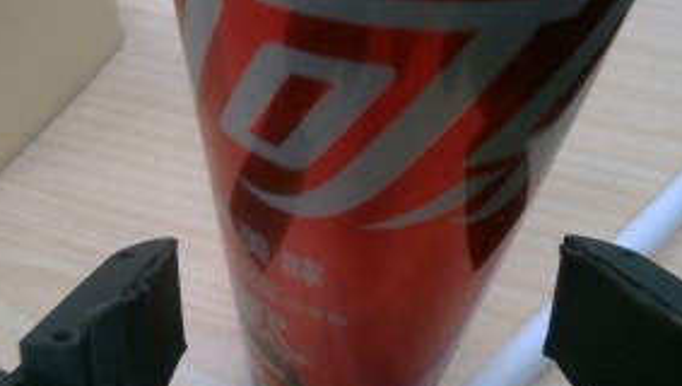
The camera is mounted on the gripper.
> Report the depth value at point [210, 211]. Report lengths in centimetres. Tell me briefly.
Looking through the camera, point [210, 211] is about 19.0 cm away.
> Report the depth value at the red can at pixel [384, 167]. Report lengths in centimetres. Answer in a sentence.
Looking through the camera, the red can at pixel [384, 167] is about 6.0 cm away.
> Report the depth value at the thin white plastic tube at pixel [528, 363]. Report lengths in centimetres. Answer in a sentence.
Looking through the camera, the thin white plastic tube at pixel [528, 363] is about 15.1 cm away.
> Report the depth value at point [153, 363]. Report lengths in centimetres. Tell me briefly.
Looking through the camera, point [153, 363] is about 8.3 cm away.
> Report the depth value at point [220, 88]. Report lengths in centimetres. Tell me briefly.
Looking through the camera, point [220, 88] is about 6.1 cm away.
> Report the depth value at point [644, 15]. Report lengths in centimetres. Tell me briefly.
Looking through the camera, point [644, 15] is about 30.5 cm away.
